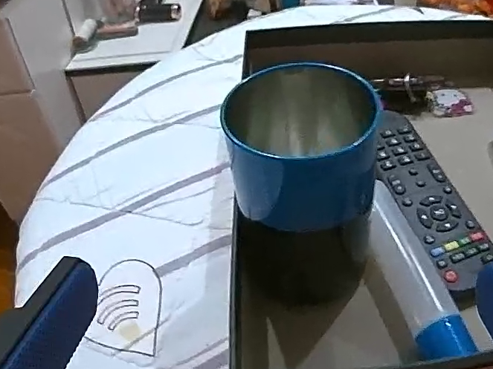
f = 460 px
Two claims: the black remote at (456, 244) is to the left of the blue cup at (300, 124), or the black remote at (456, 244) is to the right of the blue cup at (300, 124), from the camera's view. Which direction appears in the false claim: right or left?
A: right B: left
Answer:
B
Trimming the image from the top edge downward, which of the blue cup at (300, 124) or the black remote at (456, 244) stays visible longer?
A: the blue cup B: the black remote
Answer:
B
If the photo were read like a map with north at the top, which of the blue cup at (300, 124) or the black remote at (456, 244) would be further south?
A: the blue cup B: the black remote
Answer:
B
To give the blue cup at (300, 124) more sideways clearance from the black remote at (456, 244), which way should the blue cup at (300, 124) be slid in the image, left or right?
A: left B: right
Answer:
A
